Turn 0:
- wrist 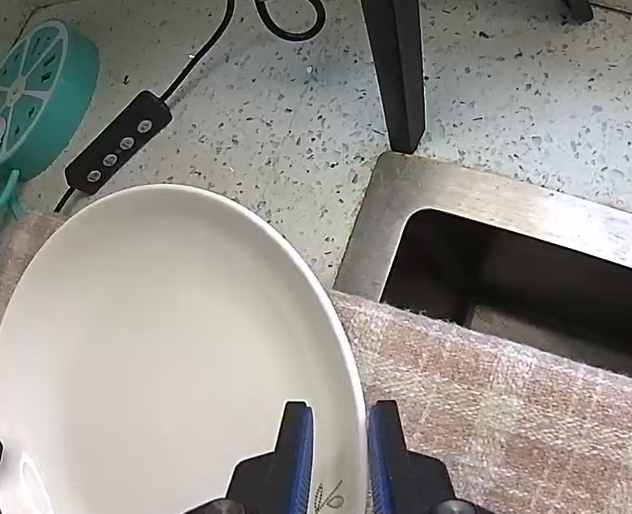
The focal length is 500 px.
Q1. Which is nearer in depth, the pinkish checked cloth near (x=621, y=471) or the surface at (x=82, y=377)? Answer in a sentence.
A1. That would be the pinkish checked cloth near (x=621, y=471).

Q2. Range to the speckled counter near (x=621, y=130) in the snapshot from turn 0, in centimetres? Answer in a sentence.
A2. Its depth is about 16.8 centimetres.

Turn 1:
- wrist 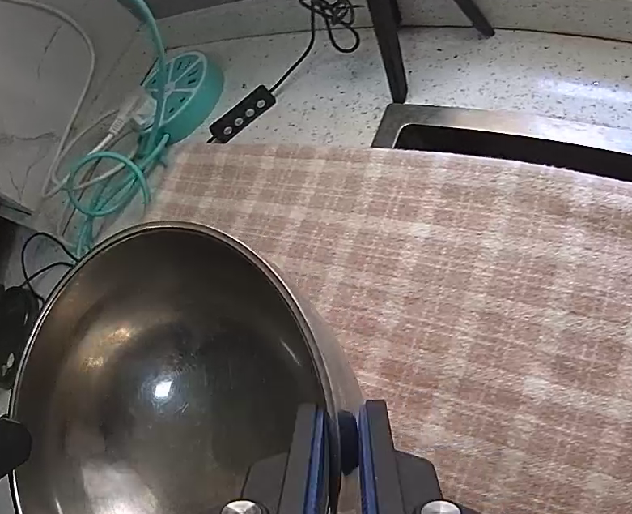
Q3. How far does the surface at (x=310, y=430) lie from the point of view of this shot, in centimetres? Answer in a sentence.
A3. I'd estimate 10.4 centimetres.

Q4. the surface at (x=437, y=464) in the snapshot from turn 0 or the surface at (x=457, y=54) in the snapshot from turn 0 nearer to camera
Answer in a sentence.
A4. The surface at (x=437, y=464) in the snapshot from turn 0 sits closer.

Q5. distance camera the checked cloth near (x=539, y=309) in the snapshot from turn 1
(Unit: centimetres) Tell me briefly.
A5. Roughly 25.8 centimetres.

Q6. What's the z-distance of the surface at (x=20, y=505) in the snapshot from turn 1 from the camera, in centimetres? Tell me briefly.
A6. Depth: 15.2 centimetres.

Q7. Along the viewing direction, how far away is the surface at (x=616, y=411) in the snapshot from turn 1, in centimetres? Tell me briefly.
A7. Estimated at 21.4 centimetres.

